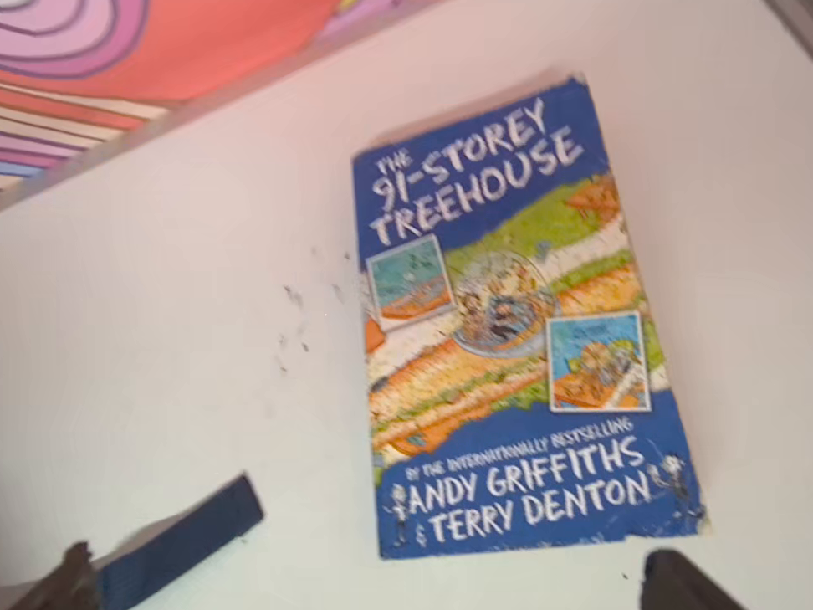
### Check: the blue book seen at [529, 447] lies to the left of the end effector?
No.

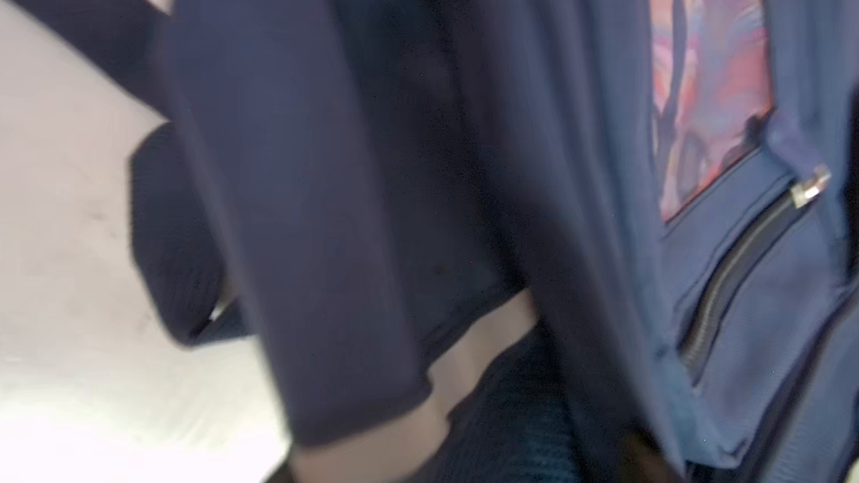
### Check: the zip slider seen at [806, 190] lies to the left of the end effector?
No.

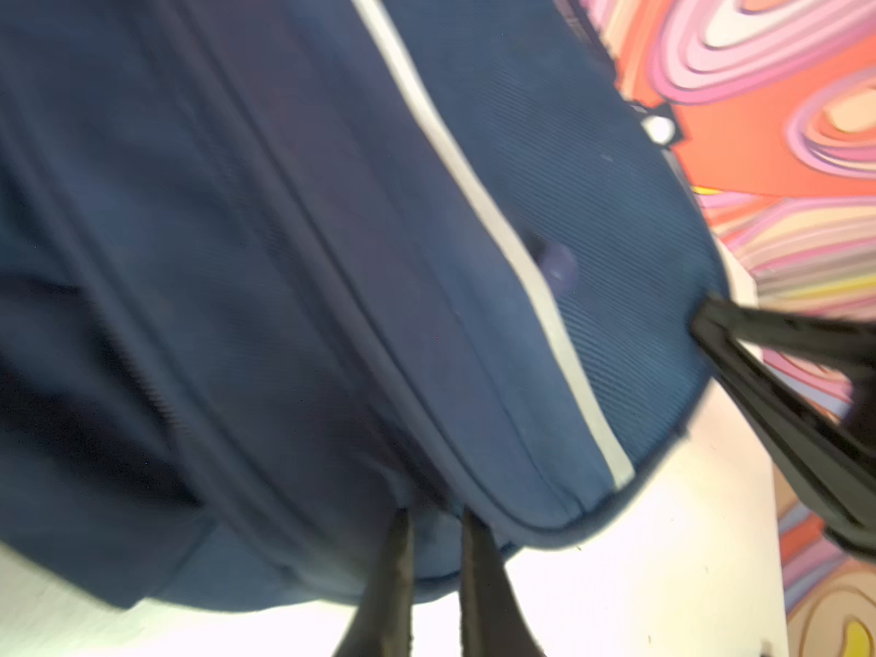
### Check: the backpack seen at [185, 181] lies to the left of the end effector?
Yes.

